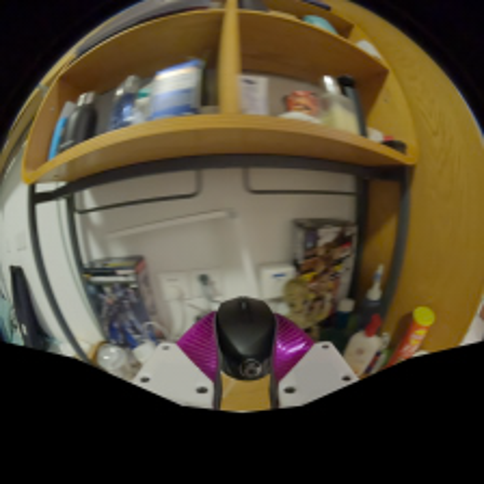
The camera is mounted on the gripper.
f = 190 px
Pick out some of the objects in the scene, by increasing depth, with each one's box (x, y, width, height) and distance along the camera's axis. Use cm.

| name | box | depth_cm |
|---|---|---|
| wooden shelf | [24, 115, 389, 69] | 19.7 |
| red food container | [285, 91, 35, 26] | 30.2 |
| colorful box | [84, 257, 80, 91] | 39.8 |
| colorful box | [285, 218, 72, 110] | 47.5 |
| white power outlet | [259, 264, 37, 36] | 49.2 |
| white power outlet | [158, 272, 32, 28] | 49.8 |
| white power outlet | [190, 268, 35, 30] | 51.4 |

